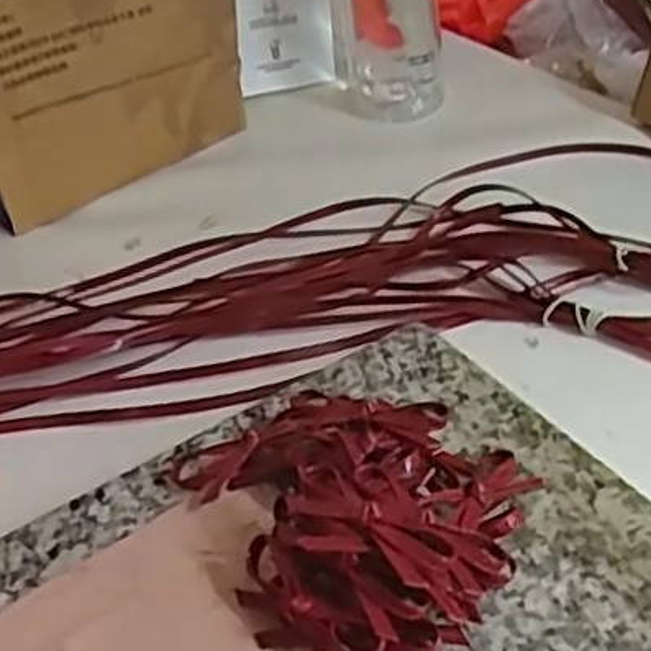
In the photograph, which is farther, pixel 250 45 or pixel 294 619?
pixel 250 45

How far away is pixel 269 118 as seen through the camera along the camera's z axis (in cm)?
82.9

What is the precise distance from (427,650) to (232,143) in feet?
1.70

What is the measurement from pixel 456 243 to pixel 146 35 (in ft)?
0.91

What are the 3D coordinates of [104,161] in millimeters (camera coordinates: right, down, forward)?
(-165, -123, 734)

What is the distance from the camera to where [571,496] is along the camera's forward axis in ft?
1.43

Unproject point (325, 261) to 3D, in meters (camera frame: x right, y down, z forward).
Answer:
(0.000, -0.042, 0.635)

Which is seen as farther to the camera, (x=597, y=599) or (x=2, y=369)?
(x=2, y=369)

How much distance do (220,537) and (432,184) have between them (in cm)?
33.7

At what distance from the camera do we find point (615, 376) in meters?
0.53

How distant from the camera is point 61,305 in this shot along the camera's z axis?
2.029ft

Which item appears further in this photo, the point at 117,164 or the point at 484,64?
the point at 484,64

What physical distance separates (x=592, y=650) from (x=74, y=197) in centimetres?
51.5

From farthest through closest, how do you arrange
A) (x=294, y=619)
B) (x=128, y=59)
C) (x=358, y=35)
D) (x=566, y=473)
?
(x=358, y=35) > (x=128, y=59) > (x=566, y=473) > (x=294, y=619)

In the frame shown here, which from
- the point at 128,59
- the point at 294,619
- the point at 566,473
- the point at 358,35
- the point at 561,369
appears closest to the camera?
the point at 294,619

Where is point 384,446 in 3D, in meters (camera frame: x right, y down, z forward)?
(0.028, 0.056, 0.449)

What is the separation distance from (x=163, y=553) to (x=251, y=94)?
1.730 feet

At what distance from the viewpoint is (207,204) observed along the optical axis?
719 millimetres

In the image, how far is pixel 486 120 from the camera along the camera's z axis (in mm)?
778

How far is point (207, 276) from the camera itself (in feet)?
2.12

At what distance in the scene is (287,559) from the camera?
41.0cm

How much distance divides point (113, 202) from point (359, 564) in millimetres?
427

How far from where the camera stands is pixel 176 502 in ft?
1.53
